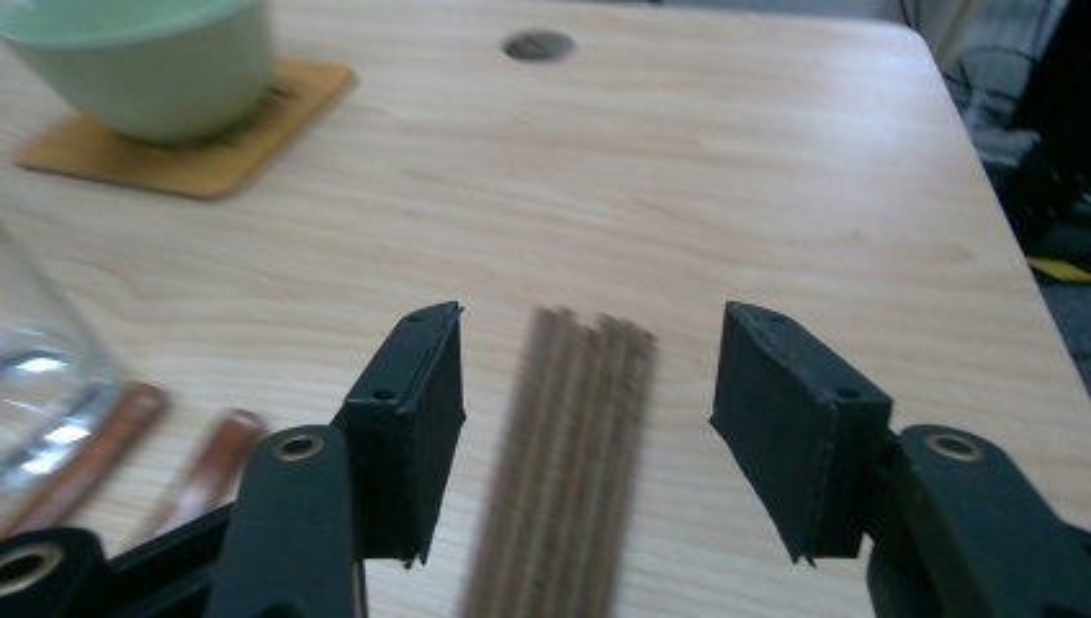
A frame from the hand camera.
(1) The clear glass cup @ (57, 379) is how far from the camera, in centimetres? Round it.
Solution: About 20 centimetres from the camera.
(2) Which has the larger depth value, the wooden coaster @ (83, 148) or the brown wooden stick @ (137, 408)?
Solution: My answer is the wooden coaster.
